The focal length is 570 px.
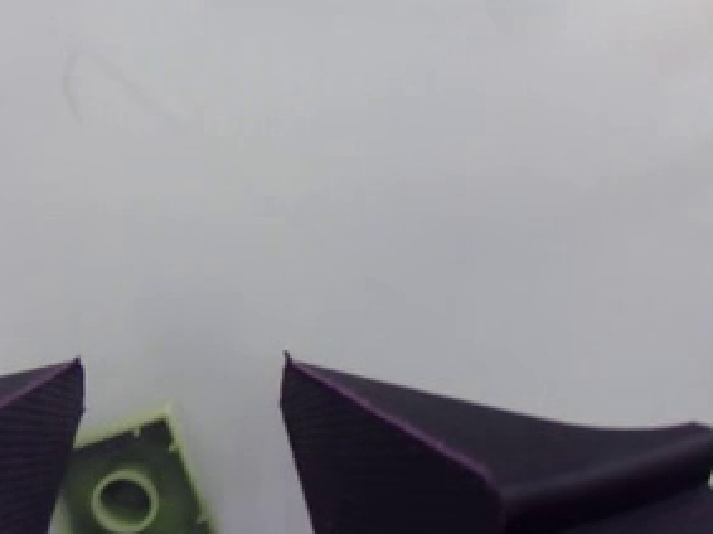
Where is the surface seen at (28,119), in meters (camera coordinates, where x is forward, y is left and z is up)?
(0.120, 0.079, 0.037)

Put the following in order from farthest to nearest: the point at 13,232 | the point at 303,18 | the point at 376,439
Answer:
the point at 303,18 > the point at 13,232 > the point at 376,439

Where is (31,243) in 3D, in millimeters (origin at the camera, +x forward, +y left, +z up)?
(118, 76, 5)

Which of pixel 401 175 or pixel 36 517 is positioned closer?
pixel 36 517

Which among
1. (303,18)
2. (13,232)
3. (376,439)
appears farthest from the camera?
(303,18)

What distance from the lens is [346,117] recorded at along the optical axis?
0.144m

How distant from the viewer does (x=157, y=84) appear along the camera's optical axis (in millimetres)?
131

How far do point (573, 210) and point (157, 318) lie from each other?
120 millimetres

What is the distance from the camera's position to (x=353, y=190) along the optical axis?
0.142m

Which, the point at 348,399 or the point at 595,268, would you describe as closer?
the point at 348,399

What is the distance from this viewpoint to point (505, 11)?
6.44 inches

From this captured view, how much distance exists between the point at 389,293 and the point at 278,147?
0.045m

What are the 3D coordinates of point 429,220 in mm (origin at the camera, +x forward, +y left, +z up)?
(147, -19, 12)

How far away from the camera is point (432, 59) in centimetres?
15.3

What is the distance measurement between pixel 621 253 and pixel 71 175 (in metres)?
0.159

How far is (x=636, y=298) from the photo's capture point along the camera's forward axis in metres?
0.166

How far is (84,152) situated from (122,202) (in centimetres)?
1.6

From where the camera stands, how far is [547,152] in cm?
16.1

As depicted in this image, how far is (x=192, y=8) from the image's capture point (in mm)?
135

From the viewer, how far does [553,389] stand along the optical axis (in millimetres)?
154

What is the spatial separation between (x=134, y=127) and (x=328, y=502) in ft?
0.317

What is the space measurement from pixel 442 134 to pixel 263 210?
0.175 ft

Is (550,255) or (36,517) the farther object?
(550,255)
